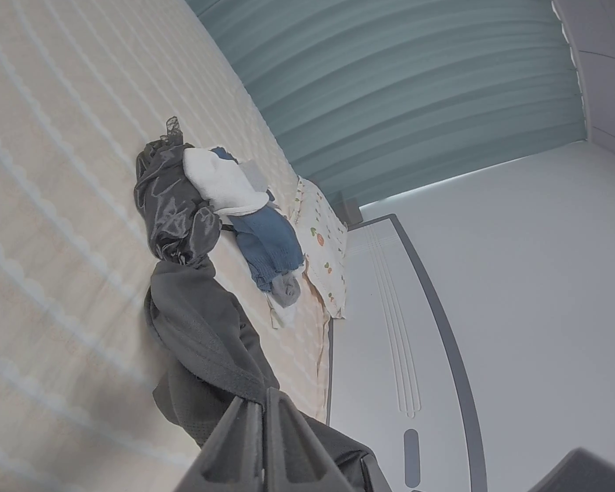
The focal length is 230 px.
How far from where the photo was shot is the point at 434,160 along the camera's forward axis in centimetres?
154.0

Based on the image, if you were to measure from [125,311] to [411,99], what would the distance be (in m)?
1.756

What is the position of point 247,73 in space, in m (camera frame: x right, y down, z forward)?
(-0.332, -1.122, 1.261)

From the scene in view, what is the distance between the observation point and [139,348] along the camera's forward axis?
0.208 m

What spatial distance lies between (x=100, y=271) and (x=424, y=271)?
1.059 metres

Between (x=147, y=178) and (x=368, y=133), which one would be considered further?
(x=368, y=133)

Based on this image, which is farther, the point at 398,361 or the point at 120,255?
the point at 398,361

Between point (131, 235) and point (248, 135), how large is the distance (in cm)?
69.7

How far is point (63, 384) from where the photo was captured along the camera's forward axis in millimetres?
111

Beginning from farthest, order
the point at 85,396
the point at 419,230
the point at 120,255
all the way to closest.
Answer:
the point at 419,230
the point at 120,255
the point at 85,396

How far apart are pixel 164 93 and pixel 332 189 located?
4.731ft

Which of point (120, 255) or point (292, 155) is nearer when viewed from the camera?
point (120, 255)

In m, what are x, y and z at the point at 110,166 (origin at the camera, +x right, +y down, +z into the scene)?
(-0.273, -0.125, 0.244)

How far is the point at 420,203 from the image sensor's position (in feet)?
4.747

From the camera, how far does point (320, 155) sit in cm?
159.1

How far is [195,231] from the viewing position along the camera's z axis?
1.027 ft

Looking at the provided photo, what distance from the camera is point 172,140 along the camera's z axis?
32.6cm

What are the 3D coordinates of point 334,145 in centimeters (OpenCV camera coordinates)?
(20.1, -68.7, 154.2)

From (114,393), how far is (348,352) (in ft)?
2.461

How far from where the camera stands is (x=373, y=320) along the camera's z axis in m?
0.849

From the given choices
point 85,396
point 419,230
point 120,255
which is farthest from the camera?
point 419,230

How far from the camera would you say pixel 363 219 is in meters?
1.563

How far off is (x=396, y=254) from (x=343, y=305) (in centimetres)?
37.7
